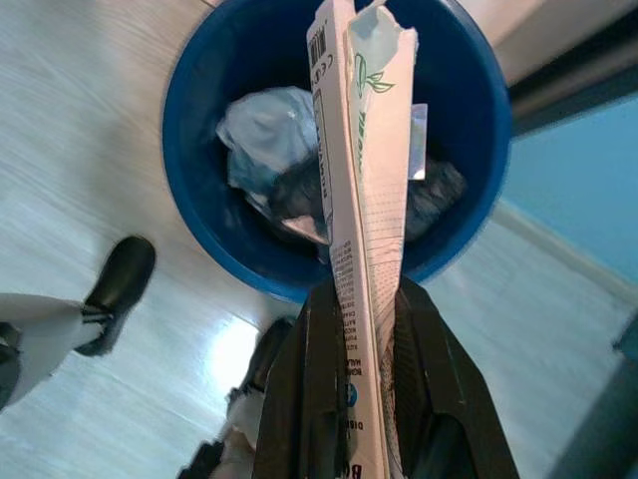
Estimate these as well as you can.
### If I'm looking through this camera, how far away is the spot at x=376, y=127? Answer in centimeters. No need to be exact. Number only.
10

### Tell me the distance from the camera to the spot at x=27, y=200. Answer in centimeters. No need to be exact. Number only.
57

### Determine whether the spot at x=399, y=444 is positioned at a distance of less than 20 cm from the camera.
Yes.

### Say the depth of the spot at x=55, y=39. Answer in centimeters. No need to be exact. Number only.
57

